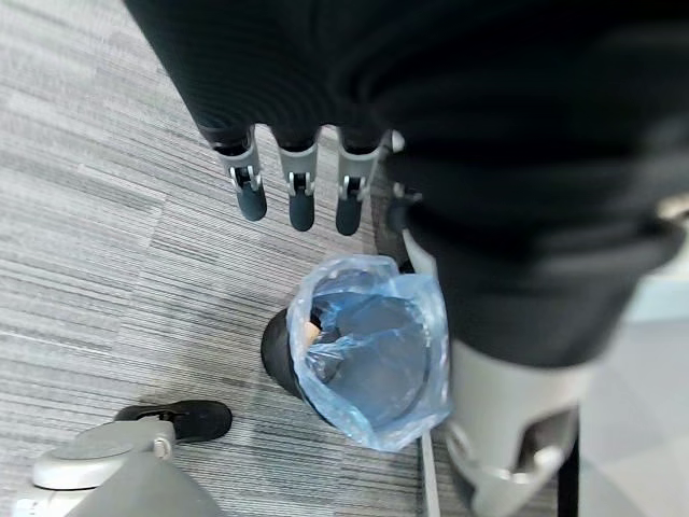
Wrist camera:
distance from camera to the spot at pixel (x=377, y=470)? Answer in a sentence.
=> The spot at pixel (x=377, y=470) sits 65.0 cm from the camera.
The spot at pixel (x=169, y=58) from the spot at pixel (x=155, y=193), distance? Answer in a sentence.
=> distance from the spot at pixel (x=169, y=58) to the spot at pixel (x=155, y=193) is roughly 57.6 cm
which one closer to camera, the spot at pixel (x=169, y=58) or the spot at pixel (x=370, y=453)? Answer in a sentence.
=> Comparing the spot at pixel (x=169, y=58) and the spot at pixel (x=370, y=453), the smaller distance from the camera belongs to the spot at pixel (x=169, y=58).
